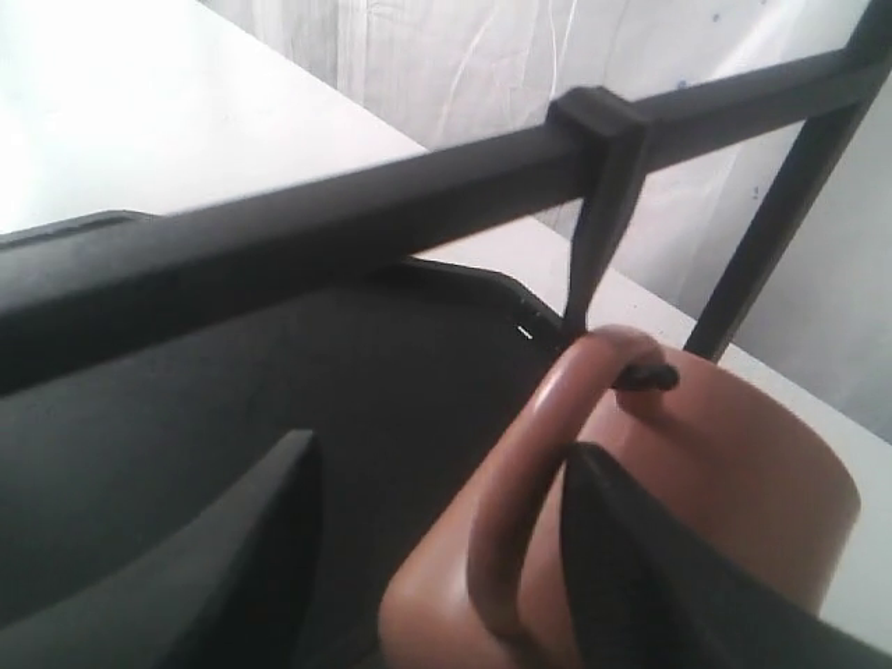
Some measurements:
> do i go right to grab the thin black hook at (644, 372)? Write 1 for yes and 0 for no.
1
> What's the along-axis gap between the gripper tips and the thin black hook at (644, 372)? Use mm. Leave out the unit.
9
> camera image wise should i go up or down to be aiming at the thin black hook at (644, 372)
up
